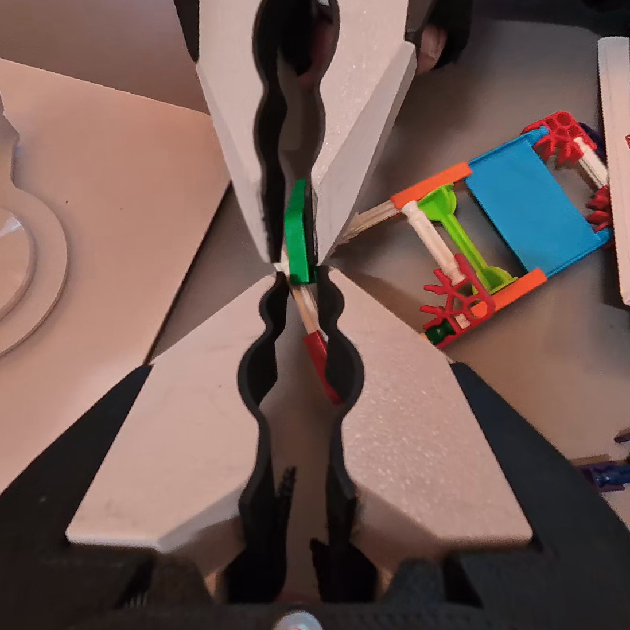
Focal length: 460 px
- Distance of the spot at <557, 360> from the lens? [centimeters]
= 18.7
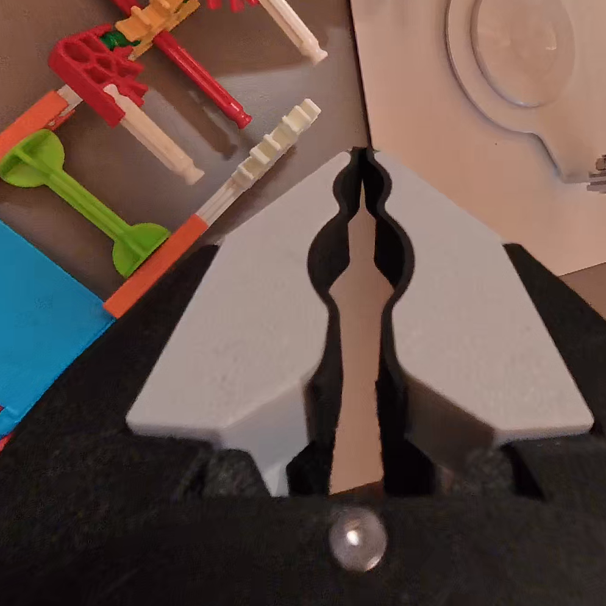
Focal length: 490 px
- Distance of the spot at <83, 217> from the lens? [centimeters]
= 16.6
